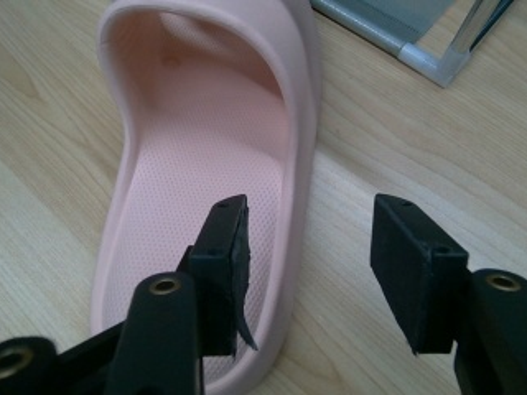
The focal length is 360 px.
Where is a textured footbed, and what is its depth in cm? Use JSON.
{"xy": [208, 134], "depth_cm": 18.0}
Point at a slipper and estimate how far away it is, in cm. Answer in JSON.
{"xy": [209, 61], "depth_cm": 21.0}
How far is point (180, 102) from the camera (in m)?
0.192
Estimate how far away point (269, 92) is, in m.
0.198
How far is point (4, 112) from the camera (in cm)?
21.5
